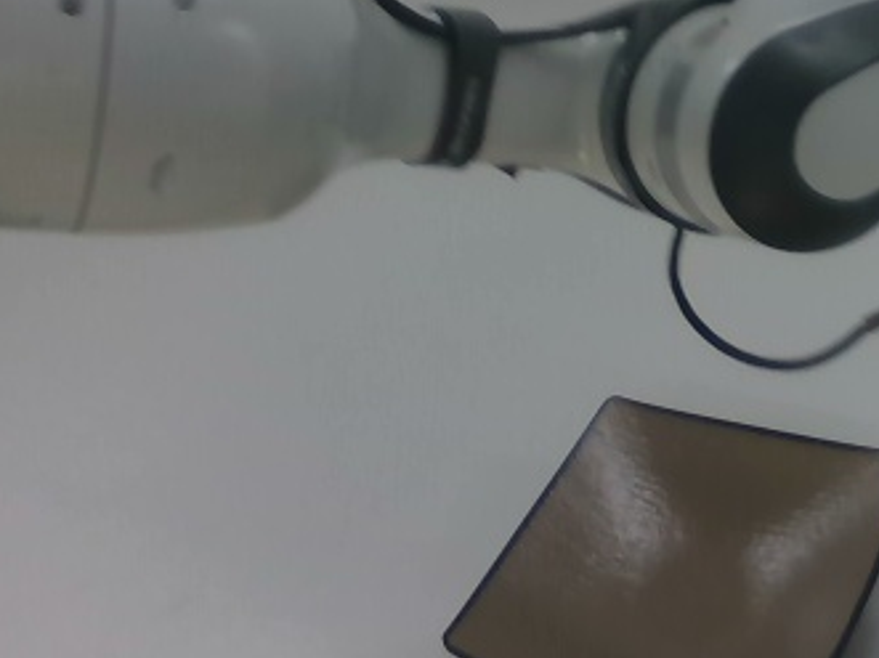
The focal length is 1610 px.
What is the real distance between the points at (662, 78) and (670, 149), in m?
0.030
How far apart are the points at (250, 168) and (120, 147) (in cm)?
4.1
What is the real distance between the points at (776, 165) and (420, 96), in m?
0.148
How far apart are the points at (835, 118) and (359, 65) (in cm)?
17.0
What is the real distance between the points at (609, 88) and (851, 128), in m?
0.120
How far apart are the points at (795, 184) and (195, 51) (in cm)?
21.8
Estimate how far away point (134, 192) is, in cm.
48.7
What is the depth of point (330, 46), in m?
0.518
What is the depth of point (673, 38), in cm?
63.8
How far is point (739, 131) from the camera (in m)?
0.583
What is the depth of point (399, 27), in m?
0.624
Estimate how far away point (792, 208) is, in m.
0.588
